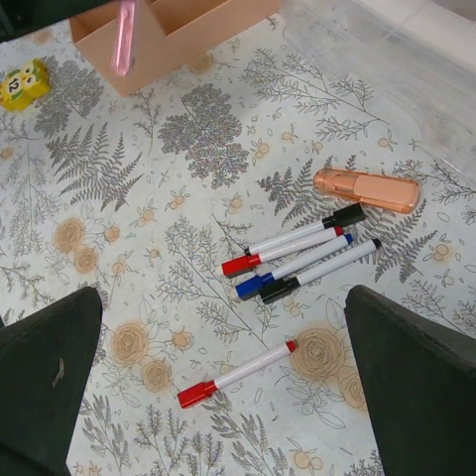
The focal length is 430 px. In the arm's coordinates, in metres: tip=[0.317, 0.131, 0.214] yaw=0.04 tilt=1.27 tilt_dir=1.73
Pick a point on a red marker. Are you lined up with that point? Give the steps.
Red marker: pixel (243, 263)
Where the gripper would land if lowered straight down: (321, 358)
Offset right in the image ≈ -0.058 m
Offset up in the image ≈ 0.080 m
Image right, in the arm's axes = (cos(yaw), sin(yaw)) = (cos(0.04), sin(0.04)) = (0.999, 0.040)
Image up, in the arm's axes = (-sin(yaw), cos(yaw)) = (-0.040, 0.999)
Move = offset right · image right + offset up · image up = -0.058 · (0.999, 0.040) + 0.080 · (-0.040, 0.999) = (-0.061, 0.078) m
New position = tip + move = (0.317, 0.131) + (-0.061, 0.078) = (0.256, 0.209) m
Distance to move = √((-0.061)² + 0.078²) = 0.099 m
Lined up (within 0.02 m)? 0.099 ≥ 0.02, so no
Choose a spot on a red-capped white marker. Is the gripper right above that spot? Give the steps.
Red-capped white marker: pixel (198, 392)
Where the gripper would land if lowered straight down: (321, 358)
Offset right in the image ≈ -0.099 m
Offset up in the image ≈ -0.023 m
Image right, in the arm's axes = (cos(yaw), sin(yaw)) = (cos(0.04), sin(0.04)) = (0.999, 0.040)
Image up, in the arm's axes = (-sin(yaw), cos(yaw)) = (-0.040, 0.999)
Move = offset right · image right + offset up · image up = -0.099 · (0.999, 0.040) + (-0.023) · (-0.040, 0.999) = (-0.098, -0.027) m
New position = tip + move = (0.317, 0.131) + (-0.098, -0.027) = (0.219, 0.104) m
Distance to move = √((-0.098)² + (-0.027)²) = 0.102 m
Lined up (within 0.02 m)? 0.102 ≥ 0.02, so no
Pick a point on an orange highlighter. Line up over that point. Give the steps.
Orange highlighter: pixel (377, 190)
Where the gripper would land if lowered straight down: (321, 358)
Offset right in the image ≈ 0.057 m
Offset up in the image ≈ 0.127 m
Image right, in the arm's axes = (cos(yaw), sin(yaw)) = (cos(0.04), sin(0.04)) = (0.999, 0.040)
Image up, in the arm's axes = (-sin(yaw), cos(yaw)) = (-0.040, 0.999)
Move = offset right · image right + offset up · image up = 0.057 · (0.999, 0.040) + 0.127 · (-0.040, 0.999) = (0.052, 0.129) m
New position = tip + move = (0.317, 0.131) + (0.052, 0.129) = (0.369, 0.260) m
Distance to move = √(0.052² + 0.129²) = 0.139 m
Lined up already (within 0.02 m)? 0.139 ≥ 0.02, so no
